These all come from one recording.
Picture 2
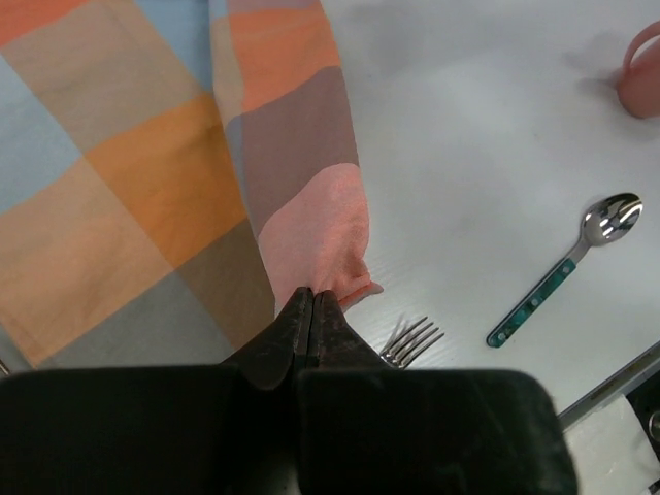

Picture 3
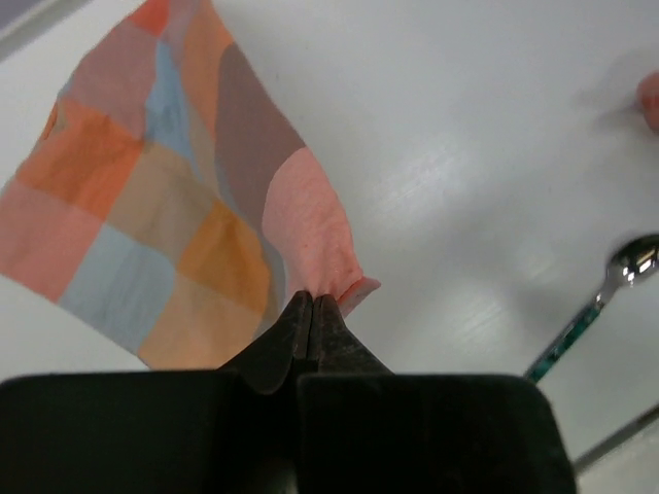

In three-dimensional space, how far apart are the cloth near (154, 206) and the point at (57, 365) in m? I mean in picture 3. 0.198 m
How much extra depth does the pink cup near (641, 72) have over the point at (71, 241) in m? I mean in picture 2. 0.116 m
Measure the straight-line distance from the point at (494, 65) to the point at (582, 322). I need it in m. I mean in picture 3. 0.278 m
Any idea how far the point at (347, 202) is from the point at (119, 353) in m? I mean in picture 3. 0.283 m
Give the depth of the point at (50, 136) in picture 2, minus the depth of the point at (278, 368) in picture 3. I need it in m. 0.205 m
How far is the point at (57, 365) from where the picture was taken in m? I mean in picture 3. 0.418 m
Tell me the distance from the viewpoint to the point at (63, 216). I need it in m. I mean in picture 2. 0.280 m
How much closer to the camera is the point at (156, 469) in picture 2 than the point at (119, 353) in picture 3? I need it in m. 0.386 m
